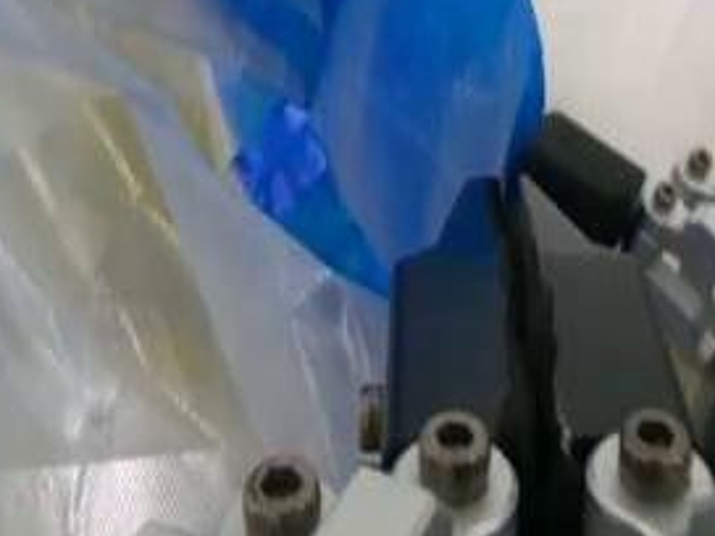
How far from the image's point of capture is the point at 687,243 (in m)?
0.200

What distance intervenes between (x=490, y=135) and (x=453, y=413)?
5.3 cm

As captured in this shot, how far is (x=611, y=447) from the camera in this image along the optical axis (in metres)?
0.090

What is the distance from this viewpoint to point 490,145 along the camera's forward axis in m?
0.136

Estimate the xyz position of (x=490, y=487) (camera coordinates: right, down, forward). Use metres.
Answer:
(0.014, 0.017, 0.089)

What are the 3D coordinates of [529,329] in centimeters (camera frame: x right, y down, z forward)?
(2.3, 0.6, 11.1)

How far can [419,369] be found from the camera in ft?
0.337

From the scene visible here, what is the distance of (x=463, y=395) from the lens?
98mm

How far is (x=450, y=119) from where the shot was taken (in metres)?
0.139

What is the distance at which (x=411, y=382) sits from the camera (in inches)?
3.99

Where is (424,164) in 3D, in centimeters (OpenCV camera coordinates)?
(1.2, -1.3, 14.5)

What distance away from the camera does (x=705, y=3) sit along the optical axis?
0.511 metres

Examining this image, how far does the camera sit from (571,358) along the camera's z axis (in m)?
0.101
